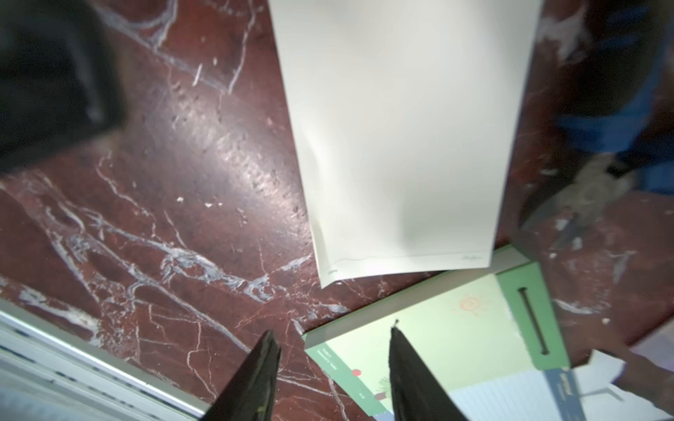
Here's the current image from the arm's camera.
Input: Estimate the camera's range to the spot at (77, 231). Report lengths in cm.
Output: ~14.0 cm
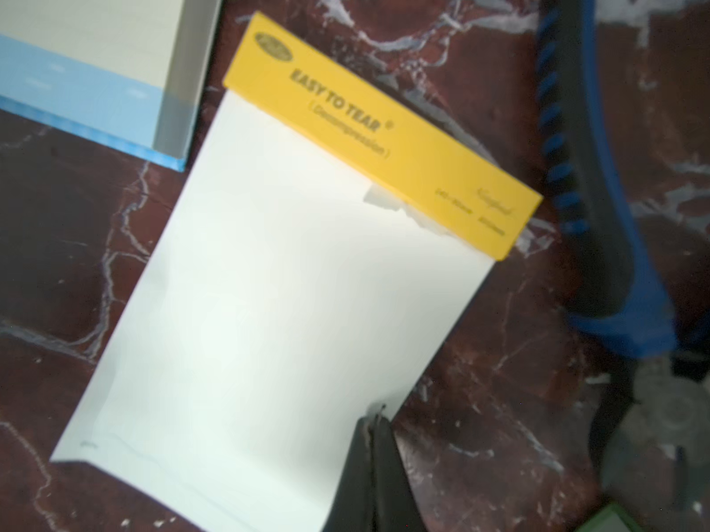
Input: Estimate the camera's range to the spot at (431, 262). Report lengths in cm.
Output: ~9.6 cm
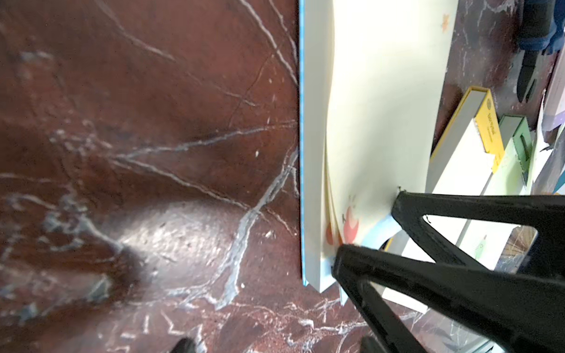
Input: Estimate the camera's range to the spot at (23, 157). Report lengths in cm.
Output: ~7.4 cm
